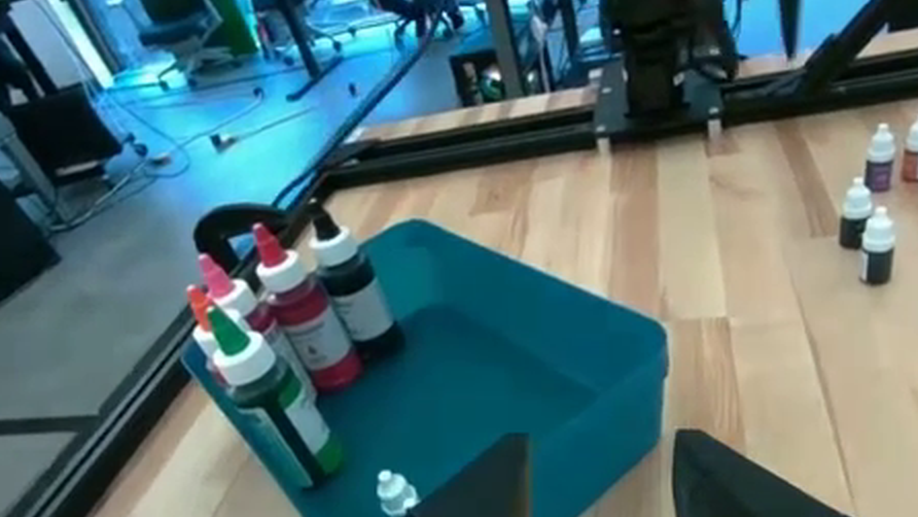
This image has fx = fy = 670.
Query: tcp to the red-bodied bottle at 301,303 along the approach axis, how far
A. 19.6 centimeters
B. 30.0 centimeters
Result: B
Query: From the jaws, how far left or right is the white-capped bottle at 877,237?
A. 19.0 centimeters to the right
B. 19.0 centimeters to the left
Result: A
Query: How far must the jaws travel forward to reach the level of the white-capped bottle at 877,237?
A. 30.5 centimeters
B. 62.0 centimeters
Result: A
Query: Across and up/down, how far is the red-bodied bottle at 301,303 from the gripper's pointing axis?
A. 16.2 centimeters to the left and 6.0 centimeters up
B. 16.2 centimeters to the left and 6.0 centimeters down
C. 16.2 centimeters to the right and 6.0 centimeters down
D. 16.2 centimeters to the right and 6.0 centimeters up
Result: B
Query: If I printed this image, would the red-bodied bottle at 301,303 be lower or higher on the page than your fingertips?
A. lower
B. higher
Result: B
